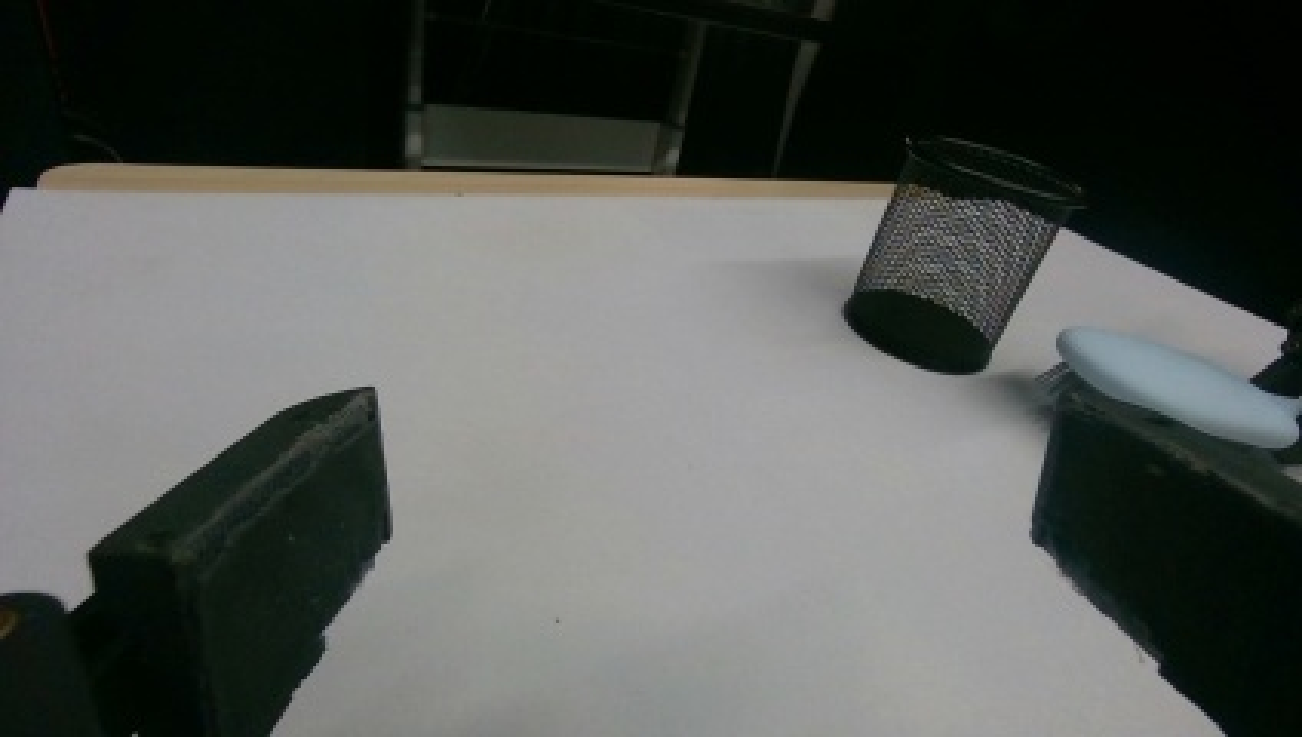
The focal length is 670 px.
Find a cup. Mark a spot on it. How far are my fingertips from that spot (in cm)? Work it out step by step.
Where the fingertips would meet: pixel (707, 412), depth ≈ 11.4 cm
Cup: pixel (978, 207), depth ≈ 30.9 cm
Ahead = object depth - fingertip depth = 30.9 - 11.4 = 19.5 cm
Right of the fingertips ≈ 14.3 cm
Down from the fingertips ≈ -8.3 cm
Distance = √(ahead² + right² + down²) = √(19.5² + 14.3² + (-8.3)²) = 25.6 cm
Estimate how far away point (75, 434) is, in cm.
19.9
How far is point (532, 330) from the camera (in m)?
0.302
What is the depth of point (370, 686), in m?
0.154
